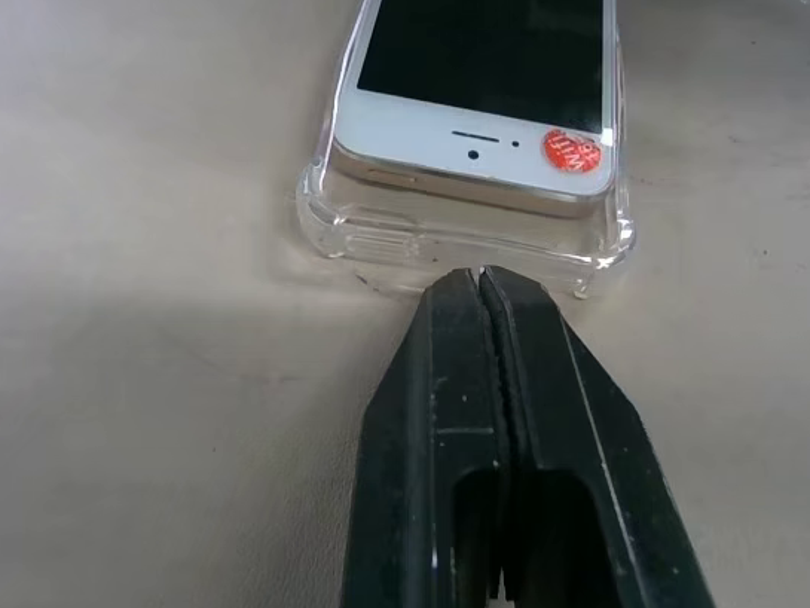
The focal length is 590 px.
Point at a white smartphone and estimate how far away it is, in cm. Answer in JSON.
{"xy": [477, 94], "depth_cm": 11.2}
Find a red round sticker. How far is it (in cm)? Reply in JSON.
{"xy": [569, 150], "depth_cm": 10.8}
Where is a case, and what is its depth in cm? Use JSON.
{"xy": [405, 238], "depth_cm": 10.6}
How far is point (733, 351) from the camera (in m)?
0.11
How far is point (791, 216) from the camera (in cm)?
12.3
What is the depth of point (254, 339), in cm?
9.9
